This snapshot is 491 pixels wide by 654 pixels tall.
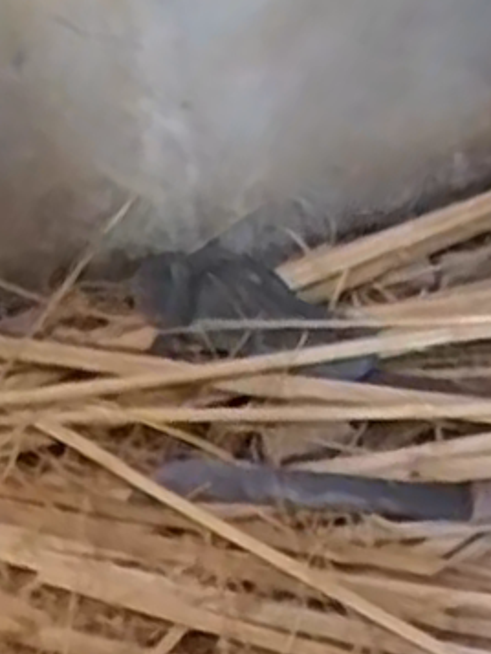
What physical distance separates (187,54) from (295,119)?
138 mm

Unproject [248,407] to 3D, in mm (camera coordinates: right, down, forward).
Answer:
(3, 72, 1074)

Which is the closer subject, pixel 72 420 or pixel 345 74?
pixel 72 420

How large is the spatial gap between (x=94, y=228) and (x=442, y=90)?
372 millimetres

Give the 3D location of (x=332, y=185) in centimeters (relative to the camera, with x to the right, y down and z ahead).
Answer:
(9.3, -14.9, 128.3)

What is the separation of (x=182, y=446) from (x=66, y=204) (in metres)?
0.28

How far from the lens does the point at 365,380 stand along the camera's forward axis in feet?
3.62

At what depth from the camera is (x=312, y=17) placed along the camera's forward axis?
3.665 feet

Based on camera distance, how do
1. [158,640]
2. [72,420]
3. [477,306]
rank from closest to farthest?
1. [158,640]
2. [72,420]
3. [477,306]

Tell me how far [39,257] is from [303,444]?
0.33 m

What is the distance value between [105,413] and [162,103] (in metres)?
0.30

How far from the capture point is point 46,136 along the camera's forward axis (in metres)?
1.12

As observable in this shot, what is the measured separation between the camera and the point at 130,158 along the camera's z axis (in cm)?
116.3

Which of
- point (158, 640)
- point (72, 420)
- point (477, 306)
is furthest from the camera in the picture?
point (477, 306)

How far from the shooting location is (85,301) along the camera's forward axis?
1172mm

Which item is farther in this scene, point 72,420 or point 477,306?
point 477,306

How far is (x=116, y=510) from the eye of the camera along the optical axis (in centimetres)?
102.8

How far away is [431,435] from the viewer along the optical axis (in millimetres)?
1052

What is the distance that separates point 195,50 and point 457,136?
12.37 inches

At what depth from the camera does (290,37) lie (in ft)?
3.69

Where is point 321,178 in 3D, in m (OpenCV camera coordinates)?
(0.081, -0.156, 1.279)

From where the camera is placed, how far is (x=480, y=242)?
1.24 meters
